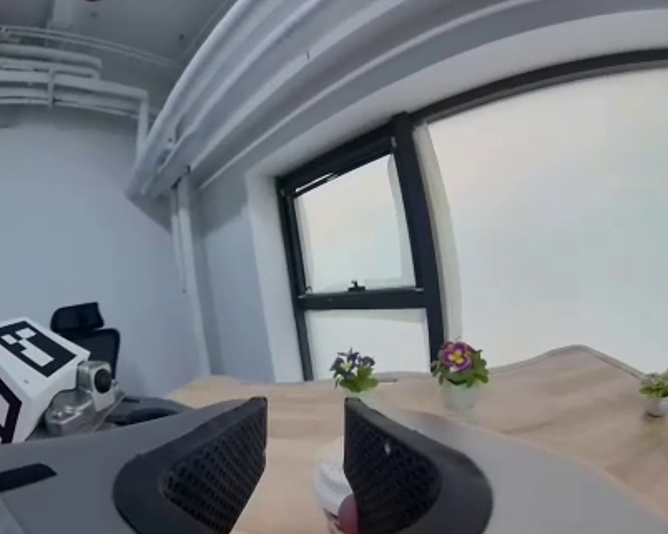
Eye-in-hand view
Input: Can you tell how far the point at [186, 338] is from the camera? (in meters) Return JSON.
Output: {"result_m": 1.9}
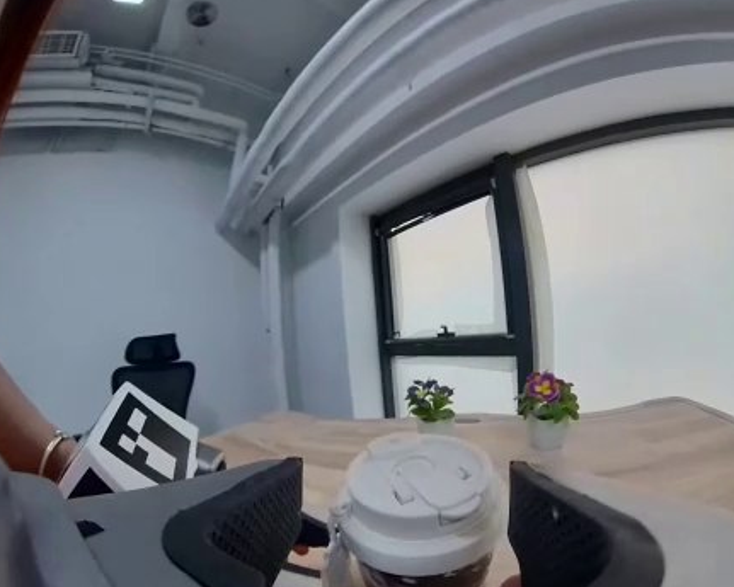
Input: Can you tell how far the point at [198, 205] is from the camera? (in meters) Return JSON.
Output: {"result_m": 2.1}
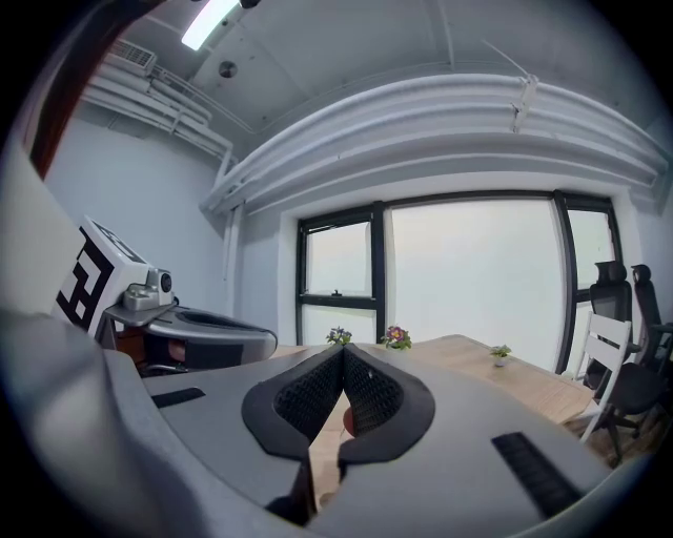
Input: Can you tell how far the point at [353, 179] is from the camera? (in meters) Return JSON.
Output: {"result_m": 1.2}
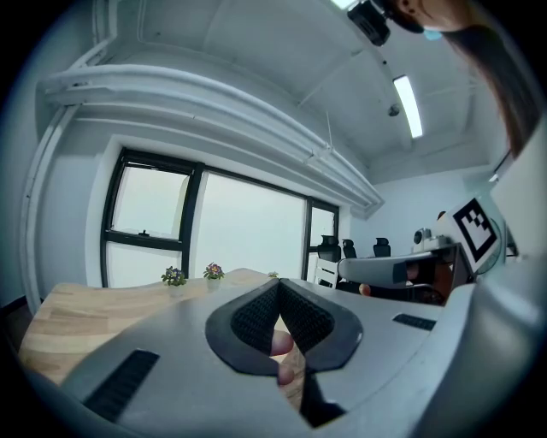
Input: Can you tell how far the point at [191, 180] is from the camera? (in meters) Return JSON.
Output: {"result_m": 1.2}
